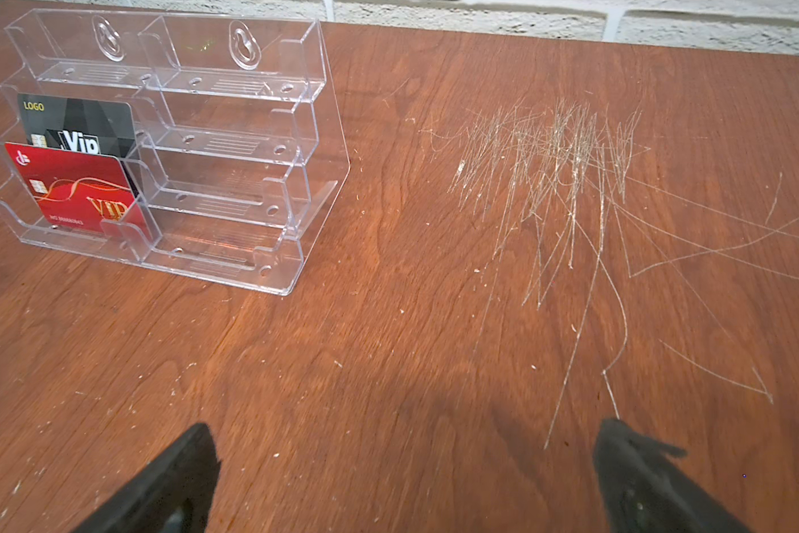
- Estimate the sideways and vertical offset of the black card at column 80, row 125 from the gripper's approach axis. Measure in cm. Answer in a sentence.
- It's 18.6cm to the left and 3.9cm up in the gripper's frame.
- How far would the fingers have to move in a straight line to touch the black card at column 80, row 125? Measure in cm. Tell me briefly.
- roughly 24.3cm
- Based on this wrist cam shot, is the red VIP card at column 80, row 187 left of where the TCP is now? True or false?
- True
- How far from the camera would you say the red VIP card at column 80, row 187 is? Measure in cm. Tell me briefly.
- Approximately 22.7cm.
